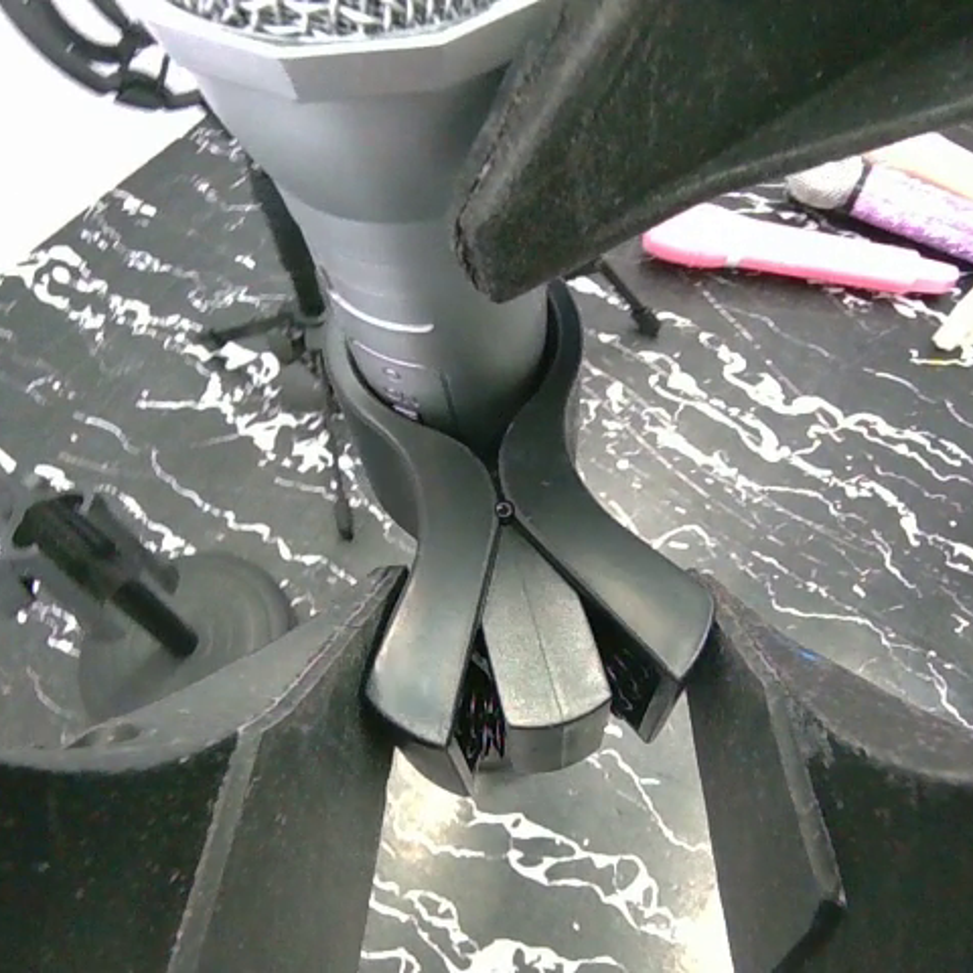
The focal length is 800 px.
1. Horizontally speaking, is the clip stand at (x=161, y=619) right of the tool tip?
No
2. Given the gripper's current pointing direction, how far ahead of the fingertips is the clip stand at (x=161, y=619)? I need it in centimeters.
Around 11.8 cm
